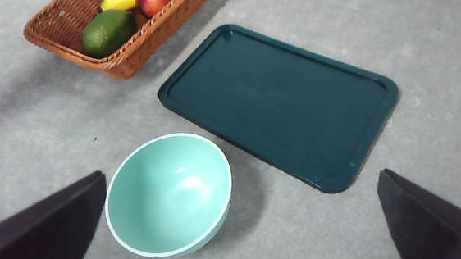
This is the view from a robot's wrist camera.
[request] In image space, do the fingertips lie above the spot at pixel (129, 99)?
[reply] No.
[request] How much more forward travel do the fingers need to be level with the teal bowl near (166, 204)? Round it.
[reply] 22 centimetres forward.
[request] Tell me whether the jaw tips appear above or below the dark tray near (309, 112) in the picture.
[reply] The jaw tips appear below the dark tray near (309, 112) in the picture.
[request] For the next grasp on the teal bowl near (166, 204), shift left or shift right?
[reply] Hmm, left.
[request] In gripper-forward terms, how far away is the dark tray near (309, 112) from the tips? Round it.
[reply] 29 centimetres forward.
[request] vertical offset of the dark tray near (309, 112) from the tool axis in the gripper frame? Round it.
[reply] Shift 10 centimetres down.
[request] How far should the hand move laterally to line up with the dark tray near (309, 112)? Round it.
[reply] Maybe 8 centimetres right.
